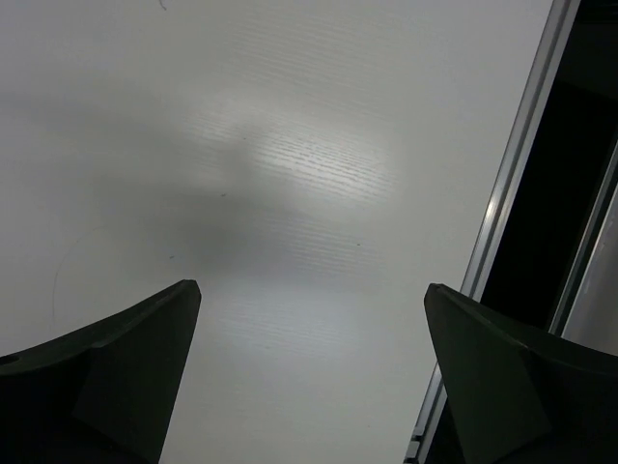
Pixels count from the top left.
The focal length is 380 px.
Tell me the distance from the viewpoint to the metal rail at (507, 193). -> 14.1 in
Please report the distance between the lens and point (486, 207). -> 14.1 in
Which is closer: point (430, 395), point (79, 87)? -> Point (79, 87)
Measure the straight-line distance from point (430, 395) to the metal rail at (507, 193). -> 8.6 in
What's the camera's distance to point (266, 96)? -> 11.8 in
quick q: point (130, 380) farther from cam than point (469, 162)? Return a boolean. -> False
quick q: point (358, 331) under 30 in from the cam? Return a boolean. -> True
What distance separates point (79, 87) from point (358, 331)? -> 11.9 in
